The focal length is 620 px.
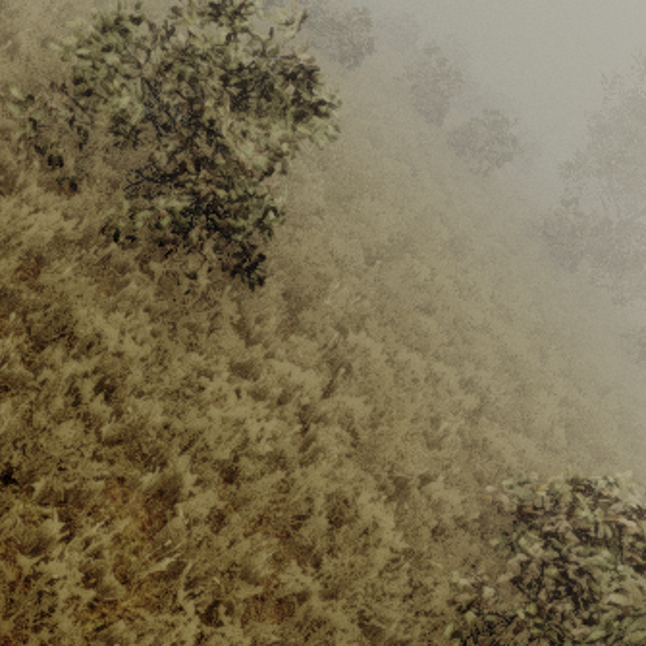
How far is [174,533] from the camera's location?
4.89 meters

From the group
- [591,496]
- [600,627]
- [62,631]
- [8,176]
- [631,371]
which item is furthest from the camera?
[631,371]

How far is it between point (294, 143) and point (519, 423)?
6462mm

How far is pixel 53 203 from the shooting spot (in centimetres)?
636

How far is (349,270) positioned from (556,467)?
4.55 meters

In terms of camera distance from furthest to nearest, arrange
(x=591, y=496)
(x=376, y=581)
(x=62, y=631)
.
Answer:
(x=591, y=496) → (x=376, y=581) → (x=62, y=631)

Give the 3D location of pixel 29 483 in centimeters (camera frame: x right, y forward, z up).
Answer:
(-186, 465, -102)

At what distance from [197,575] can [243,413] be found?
1332mm

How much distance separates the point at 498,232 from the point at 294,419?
15138 millimetres

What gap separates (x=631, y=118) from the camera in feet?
70.1

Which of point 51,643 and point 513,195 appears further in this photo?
point 513,195

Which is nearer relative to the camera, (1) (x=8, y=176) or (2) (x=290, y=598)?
(2) (x=290, y=598)

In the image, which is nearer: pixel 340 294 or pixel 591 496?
pixel 591 496

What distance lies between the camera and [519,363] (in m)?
12.2

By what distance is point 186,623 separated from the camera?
4.77 meters

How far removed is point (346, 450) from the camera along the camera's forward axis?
6776mm

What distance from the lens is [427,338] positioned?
929cm

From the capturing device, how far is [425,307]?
1165 centimetres

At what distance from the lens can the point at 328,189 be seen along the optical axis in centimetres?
1174

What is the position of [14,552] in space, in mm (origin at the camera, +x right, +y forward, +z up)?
(-1829, 4401, -1378)

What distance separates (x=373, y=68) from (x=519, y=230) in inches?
357

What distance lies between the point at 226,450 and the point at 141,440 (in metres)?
0.65

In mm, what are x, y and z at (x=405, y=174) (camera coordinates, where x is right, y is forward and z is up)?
(2364, 16784, 4178)
